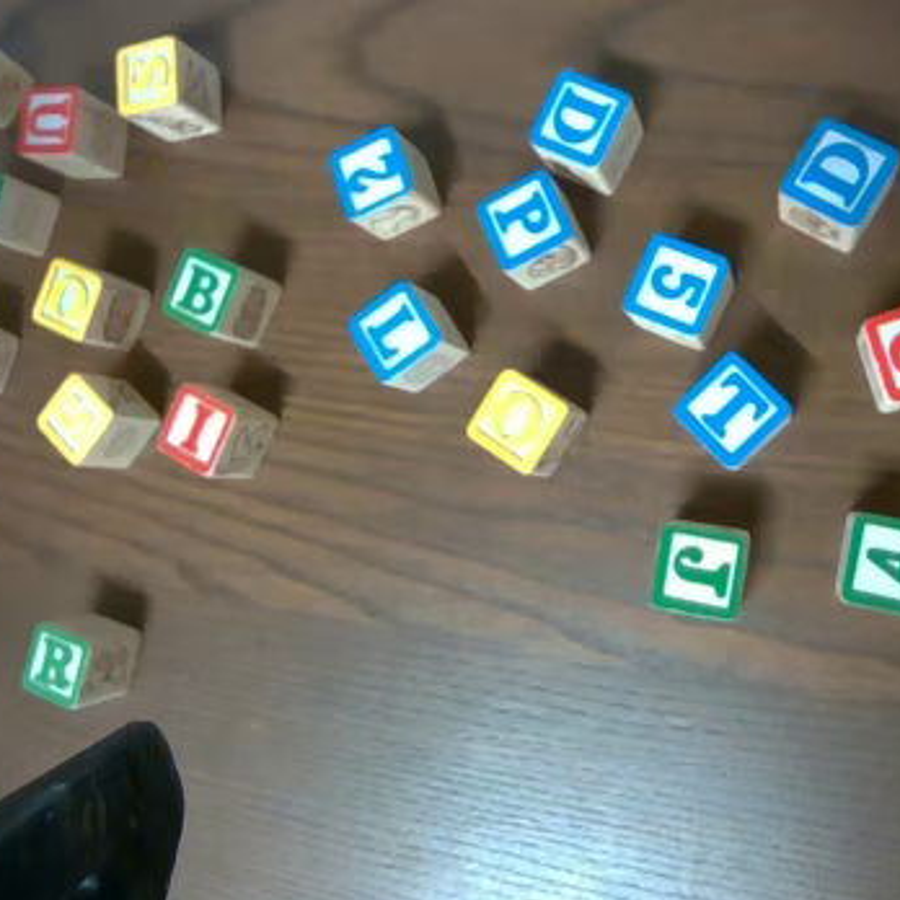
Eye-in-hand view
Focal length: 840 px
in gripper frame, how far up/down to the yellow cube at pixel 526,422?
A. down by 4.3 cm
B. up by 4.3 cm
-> A.
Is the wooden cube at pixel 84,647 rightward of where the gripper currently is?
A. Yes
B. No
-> B.
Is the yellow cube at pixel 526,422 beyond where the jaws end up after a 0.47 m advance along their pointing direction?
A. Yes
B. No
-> B.
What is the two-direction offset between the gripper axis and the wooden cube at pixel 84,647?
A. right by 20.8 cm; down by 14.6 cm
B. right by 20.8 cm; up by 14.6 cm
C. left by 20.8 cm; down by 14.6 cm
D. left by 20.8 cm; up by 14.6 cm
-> C.
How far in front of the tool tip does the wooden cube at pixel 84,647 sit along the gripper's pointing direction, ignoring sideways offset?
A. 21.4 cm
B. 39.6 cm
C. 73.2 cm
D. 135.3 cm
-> A.
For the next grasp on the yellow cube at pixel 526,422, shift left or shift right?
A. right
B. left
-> B.
